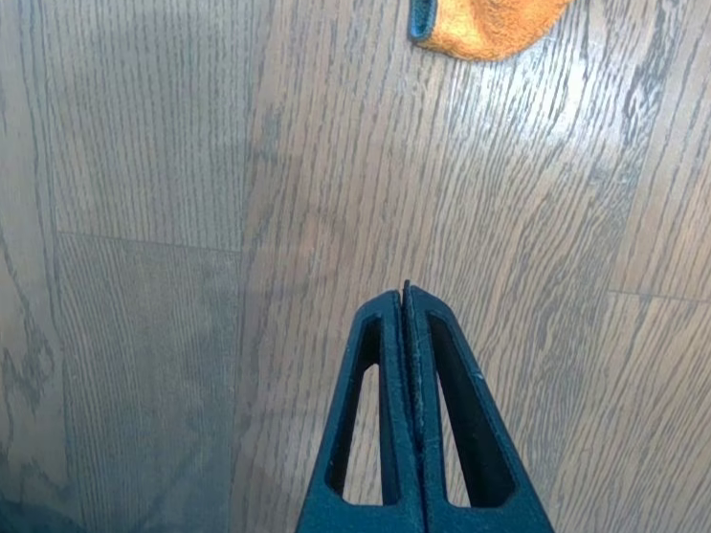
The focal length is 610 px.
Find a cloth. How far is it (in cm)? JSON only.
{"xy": [471, 22], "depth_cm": 35.2}
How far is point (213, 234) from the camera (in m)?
0.418
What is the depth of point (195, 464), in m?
0.485
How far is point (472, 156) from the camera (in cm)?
39.7
